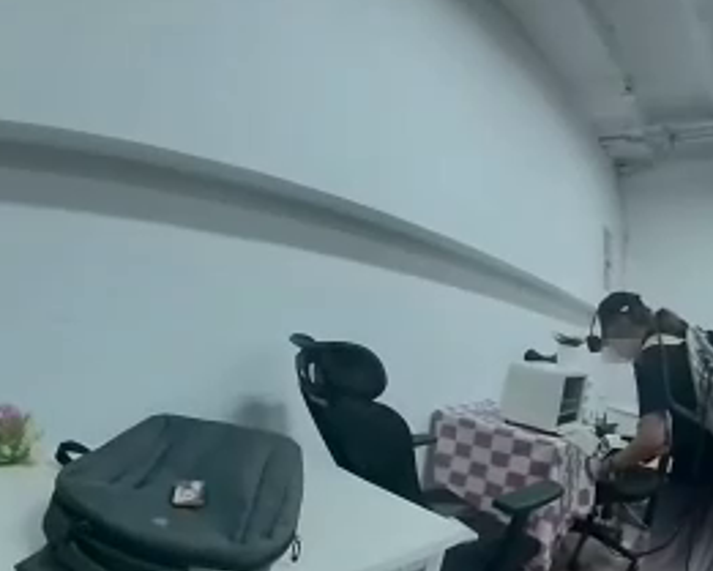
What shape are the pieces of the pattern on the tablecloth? They are squares, laid out like a checkerboard.
The bag located at (181, 487) is how far from the camera? Around 50 cm
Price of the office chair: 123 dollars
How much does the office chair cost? The office chair costs 123 dollars.
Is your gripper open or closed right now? I can't tell, because my gripper isn't visible in this picture.
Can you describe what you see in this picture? A dark backpack lies on a white table beside a black office chair, while a person in a dark cap leans over near a table with a checkered cloth and a white box-shaped appliance in a white-walled room.
